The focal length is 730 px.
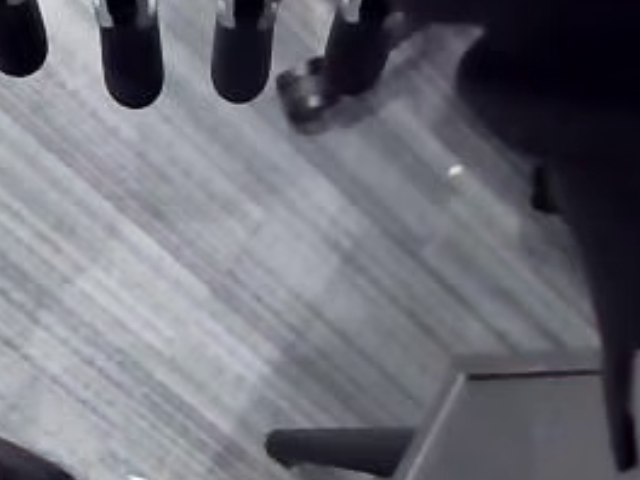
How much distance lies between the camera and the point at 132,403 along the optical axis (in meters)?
0.603

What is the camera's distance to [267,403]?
65.9 cm

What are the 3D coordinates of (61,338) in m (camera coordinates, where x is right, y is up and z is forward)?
(-0.208, -0.078, 0.582)

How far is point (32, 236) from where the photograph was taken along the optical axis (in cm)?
57.8

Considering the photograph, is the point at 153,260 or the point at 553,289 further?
the point at 553,289

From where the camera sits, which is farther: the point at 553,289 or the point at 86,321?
the point at 553,289

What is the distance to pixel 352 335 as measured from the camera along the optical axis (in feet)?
2.307

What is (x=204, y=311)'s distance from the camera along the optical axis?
0.640m

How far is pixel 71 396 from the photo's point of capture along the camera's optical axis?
22.91 inches

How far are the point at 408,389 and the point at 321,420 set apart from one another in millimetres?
98

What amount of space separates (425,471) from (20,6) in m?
0.321

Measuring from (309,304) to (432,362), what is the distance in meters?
0.146

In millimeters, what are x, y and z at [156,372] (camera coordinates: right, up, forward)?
(-139, -110, 616)

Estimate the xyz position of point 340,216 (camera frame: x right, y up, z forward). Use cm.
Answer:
(1.9, 2.3, 71.1)

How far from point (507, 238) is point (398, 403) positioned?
221 millimetres

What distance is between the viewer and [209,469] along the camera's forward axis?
0.629m

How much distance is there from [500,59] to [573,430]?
0.334 m

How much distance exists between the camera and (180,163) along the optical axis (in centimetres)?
64.2

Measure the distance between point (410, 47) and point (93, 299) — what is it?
1.383ft

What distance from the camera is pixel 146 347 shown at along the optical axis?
2.012 ft
